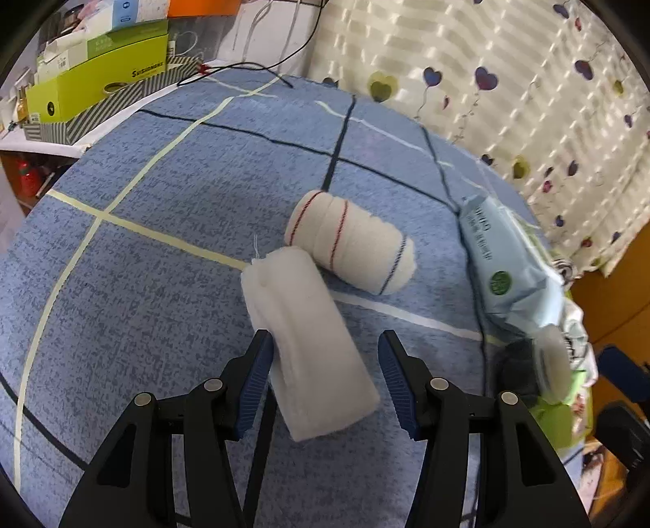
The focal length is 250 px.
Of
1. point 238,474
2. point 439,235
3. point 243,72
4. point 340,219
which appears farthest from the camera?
point 243,72

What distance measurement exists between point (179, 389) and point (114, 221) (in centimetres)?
13.0

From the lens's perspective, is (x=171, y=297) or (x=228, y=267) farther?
(x=228, y=267)

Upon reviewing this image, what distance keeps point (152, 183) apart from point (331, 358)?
0.190 metres

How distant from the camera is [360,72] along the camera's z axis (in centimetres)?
41.0

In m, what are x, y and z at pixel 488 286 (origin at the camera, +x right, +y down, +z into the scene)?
(0.159, 0.013, 0.201)

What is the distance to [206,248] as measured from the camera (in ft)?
0.490

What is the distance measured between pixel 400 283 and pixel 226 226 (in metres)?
0.121

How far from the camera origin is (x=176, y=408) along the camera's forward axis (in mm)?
64

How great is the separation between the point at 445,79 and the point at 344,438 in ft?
2.090

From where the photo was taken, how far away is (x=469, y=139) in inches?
20.49

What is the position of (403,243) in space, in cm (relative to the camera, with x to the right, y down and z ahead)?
(4.6, -1.7, 13.9)

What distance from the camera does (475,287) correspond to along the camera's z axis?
21.5cm

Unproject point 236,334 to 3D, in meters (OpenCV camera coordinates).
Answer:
(-0.048, 0.034, 0.129)

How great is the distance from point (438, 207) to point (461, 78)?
447mm

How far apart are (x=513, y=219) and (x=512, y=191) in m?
0.421

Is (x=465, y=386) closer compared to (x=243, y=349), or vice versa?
(x=243, y=349)

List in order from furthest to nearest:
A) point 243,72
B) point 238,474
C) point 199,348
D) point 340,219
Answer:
1. point 243,72
2. point 340,219
3. point 199,348
4. point 238,474

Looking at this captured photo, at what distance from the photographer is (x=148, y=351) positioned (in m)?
0.106

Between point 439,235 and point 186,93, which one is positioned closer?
point 439,235

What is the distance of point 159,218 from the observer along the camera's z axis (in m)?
0.149

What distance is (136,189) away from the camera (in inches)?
6.04

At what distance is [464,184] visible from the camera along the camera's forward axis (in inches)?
13.87
